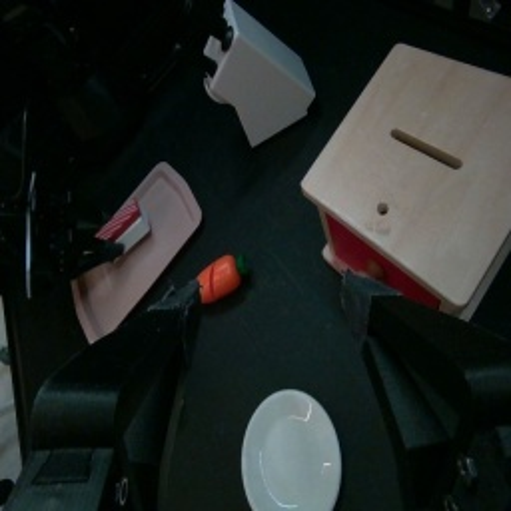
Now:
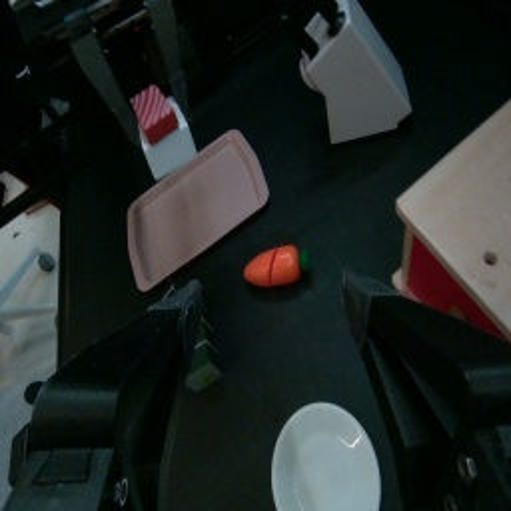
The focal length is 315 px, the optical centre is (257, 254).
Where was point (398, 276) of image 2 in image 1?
[326, 250]
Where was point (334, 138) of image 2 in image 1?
[253, 141]
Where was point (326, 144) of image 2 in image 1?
[247, 149]
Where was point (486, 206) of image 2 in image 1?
[373, 164]
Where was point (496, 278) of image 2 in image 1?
[388, 224]
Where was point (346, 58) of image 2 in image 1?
[244, 66]
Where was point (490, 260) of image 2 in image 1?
[382, 210]
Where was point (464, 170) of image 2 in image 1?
[352, 137]
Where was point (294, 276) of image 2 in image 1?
[235, 283]
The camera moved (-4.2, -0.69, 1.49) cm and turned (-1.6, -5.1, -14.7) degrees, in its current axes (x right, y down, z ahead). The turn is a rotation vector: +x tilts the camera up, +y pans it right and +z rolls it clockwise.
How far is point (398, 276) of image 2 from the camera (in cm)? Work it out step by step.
Match in image 1: (326, 250)
Lens distortion: small
Without the rotation = (326, 250) rotated by (1.6, 5.1, 14.7) degrees = (356, 263)
Shift in x = 356 - 398 = -42 px
Pixels from centre = 356 - 257 = 99 px
Depth = (focal length · move right - pixels from centre · move ahead) / shift = (315 · (-4.2) - 99 · 1.49) / (-42) = (-1323 - 147.51) / (-42) = -1470.51 / (-42) = 35.0 cm
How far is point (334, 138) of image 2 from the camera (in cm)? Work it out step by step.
Match in image 1: (253, 141)
Lens distortion: small, but non-square pixels can throw off triangulation
Depth by eye ≈ 45.2 cm
